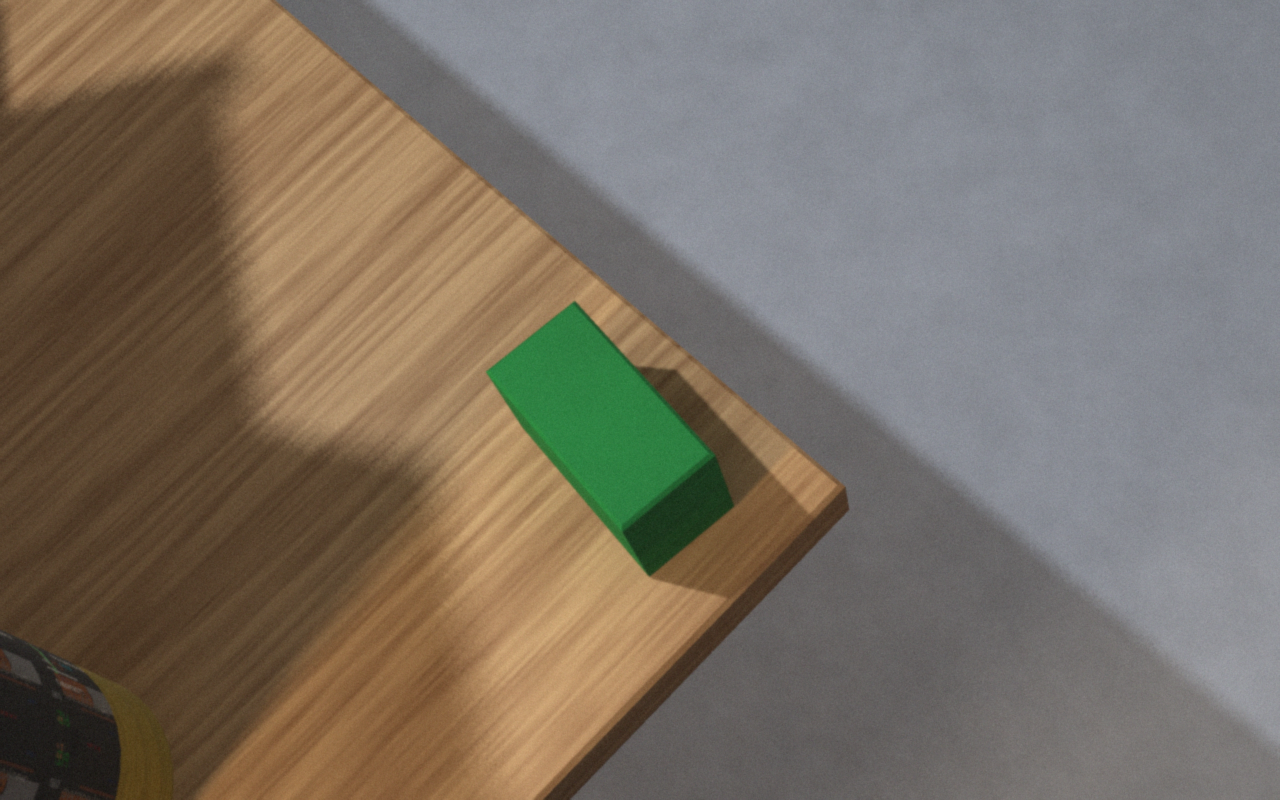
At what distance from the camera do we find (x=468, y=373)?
603 millimetres

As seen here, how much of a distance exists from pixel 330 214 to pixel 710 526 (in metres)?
0.21

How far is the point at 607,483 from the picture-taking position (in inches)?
20.37

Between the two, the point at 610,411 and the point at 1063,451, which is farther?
the point at 1063,451

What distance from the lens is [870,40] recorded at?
1.63m

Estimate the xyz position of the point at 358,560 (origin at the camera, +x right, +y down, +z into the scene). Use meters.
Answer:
(-0.102, 0.058, 0.582)

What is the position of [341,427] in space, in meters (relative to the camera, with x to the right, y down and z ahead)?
(-0.113, 0.010, 0.604)

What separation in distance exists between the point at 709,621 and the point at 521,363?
11.0 centimetres

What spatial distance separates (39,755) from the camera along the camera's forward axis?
47.7 cm

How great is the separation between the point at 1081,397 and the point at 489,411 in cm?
96.4

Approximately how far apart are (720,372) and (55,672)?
41.28 inches

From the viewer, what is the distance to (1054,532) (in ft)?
4.61

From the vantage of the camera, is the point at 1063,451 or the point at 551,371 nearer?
the point at 551,371

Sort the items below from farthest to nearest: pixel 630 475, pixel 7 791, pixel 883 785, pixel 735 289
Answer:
pixel 735 289 > pixel 883 785 > pixel 630 475 > pixel 7 791

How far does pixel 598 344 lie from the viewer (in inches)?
21.14

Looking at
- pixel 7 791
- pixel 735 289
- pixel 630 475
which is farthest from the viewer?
pixel 735 289

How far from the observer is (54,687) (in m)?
0.50

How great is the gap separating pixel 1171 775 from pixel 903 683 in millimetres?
228

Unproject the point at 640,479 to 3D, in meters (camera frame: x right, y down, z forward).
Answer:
(0.000, 0.026, 0.516)

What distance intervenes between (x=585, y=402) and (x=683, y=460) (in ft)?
0.13

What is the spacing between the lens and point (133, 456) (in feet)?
2.02

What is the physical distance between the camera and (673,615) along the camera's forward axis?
55.4cm

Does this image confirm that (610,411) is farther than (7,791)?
Yes
